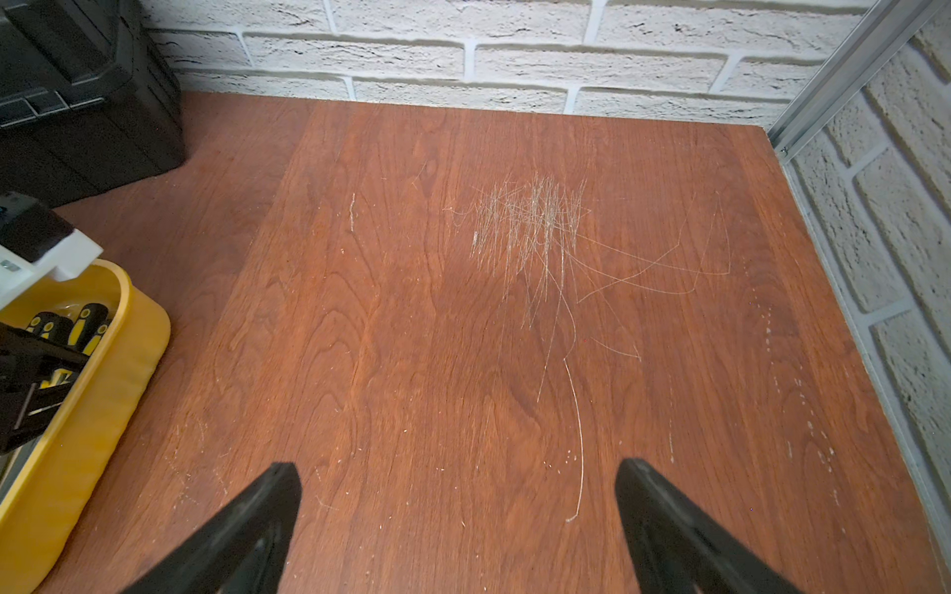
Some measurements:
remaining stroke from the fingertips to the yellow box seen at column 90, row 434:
11.0 centimetres
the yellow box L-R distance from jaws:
27.2 centimetres to the left
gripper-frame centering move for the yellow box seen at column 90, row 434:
27.2 centimetres to the left / 10.9 centimetres down
